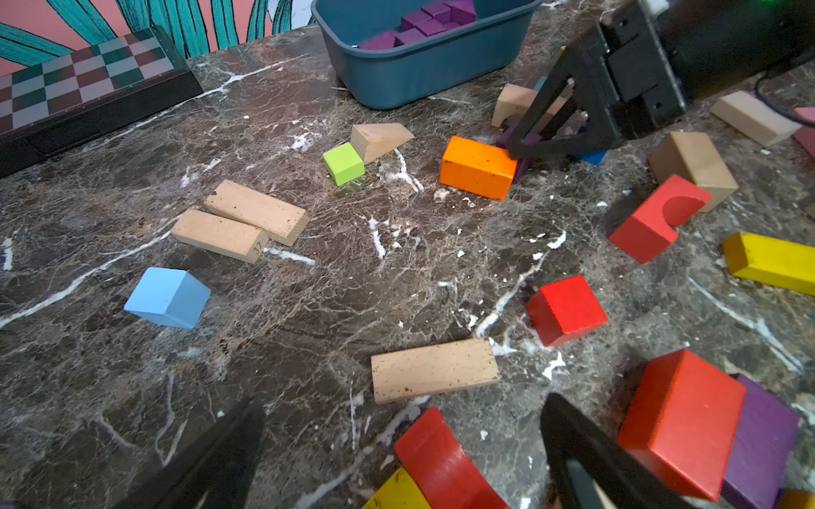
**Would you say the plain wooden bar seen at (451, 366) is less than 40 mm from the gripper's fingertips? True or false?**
false

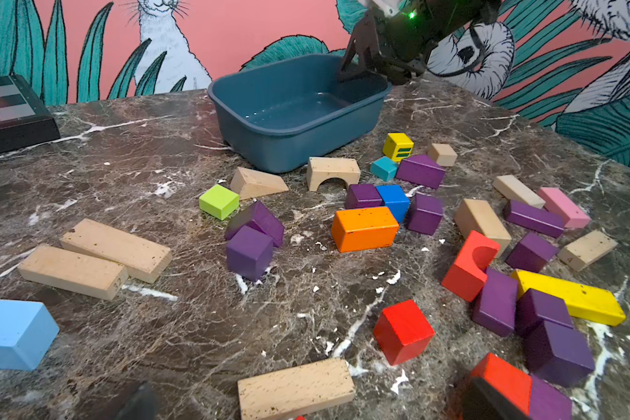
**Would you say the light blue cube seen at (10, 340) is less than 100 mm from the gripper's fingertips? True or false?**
false

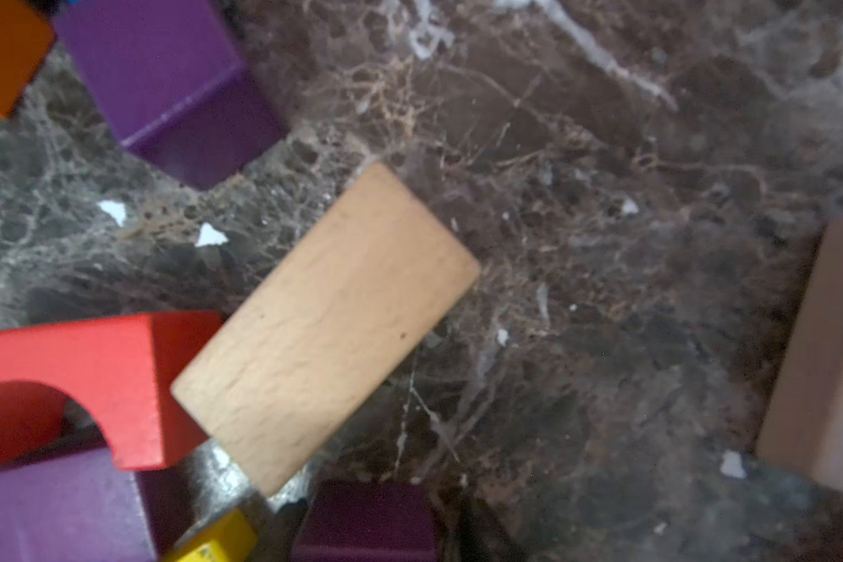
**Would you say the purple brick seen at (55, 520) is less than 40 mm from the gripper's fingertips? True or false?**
false

